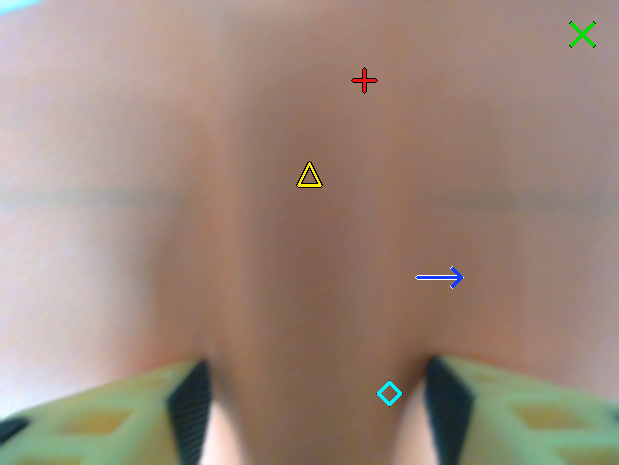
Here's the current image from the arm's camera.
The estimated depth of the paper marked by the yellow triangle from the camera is 79 mm.
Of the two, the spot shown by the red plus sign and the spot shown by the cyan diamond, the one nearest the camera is the spot shown by the red plus sign.
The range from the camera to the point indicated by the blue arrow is 86 mm.
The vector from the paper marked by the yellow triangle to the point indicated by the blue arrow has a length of 41 mm.
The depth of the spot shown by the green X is 70 mm.
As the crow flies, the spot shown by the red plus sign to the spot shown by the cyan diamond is 74 mm.
